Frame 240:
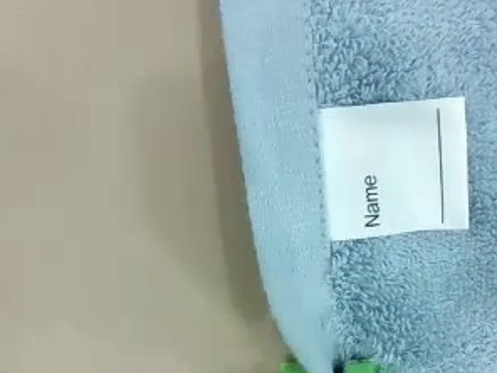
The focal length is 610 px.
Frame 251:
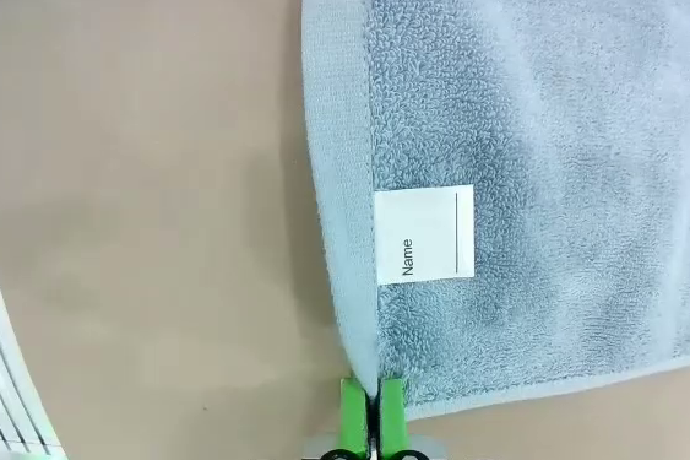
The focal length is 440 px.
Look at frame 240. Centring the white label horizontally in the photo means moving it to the left.
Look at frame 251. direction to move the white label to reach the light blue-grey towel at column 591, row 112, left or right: right
